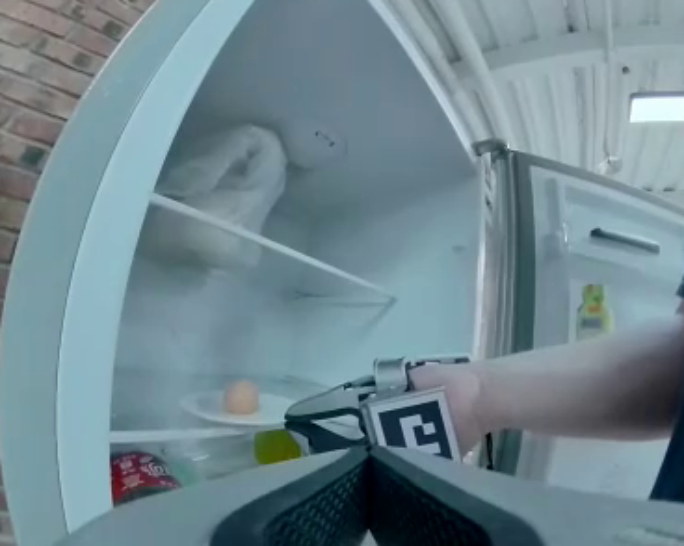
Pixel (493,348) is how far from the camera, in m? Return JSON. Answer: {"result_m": 0.353}
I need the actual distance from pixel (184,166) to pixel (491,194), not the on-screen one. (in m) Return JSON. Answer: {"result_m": 0.468}
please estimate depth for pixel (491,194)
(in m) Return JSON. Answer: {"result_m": 0.427}
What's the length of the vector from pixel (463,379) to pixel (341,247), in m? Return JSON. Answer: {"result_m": 0.462}
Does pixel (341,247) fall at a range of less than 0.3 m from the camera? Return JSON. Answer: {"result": false}
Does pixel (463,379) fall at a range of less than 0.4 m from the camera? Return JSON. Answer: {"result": true}
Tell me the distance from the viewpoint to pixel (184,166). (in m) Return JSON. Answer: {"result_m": 0.368}
